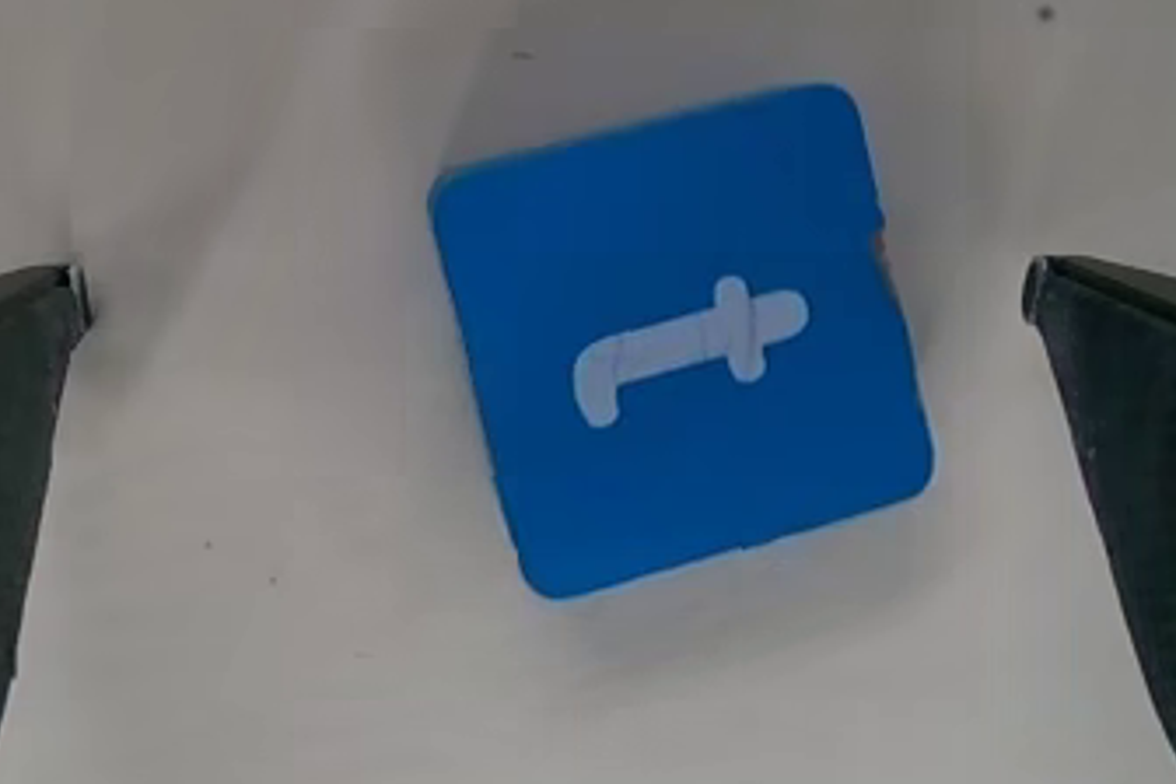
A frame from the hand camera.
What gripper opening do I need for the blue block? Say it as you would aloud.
Thirty-one millimetres
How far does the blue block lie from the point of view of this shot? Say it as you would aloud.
Ninety-nine millimetres
